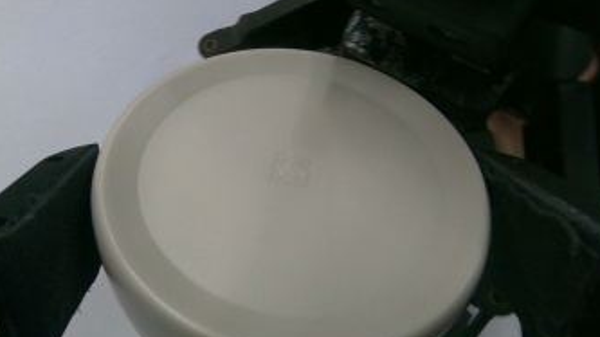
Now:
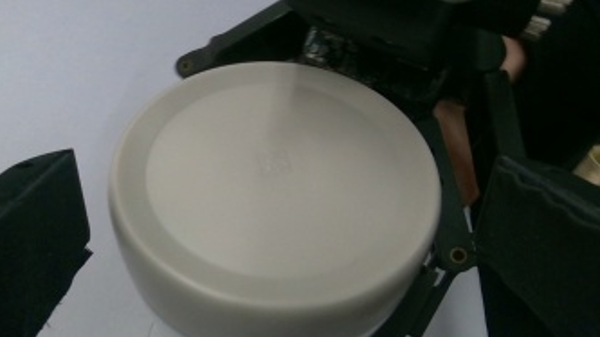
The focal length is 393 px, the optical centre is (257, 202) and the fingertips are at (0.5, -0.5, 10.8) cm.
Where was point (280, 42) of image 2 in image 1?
[317, 28]
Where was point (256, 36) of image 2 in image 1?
[291, 19]
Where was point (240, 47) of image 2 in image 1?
[272, 29]
